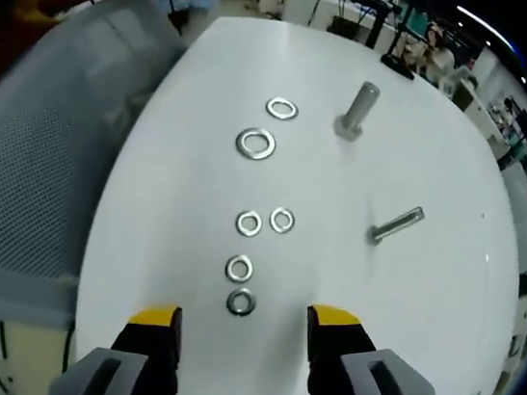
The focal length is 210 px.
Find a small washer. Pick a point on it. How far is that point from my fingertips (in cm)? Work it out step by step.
Where the fingertips would meet: at (242, 313), depth ~ 12.5 cm
Small washer: at (252, 131), depth ~ 17.6 cm
Ahead = object depth - fingertip depth = 17.6 - 12.5 = 5.1 cm
Right of the fingertips ~ 1.2 cm
Down from the fingertips ~ -14.3 cm
Total distance = sqrt(ahead**2 + right**2 + down**2) = sqrt(5.1**2 + 1.2**2 + (-14.3)**2) = 15.2 cm
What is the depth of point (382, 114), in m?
0.20
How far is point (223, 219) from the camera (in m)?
0.15
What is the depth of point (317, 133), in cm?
17.9
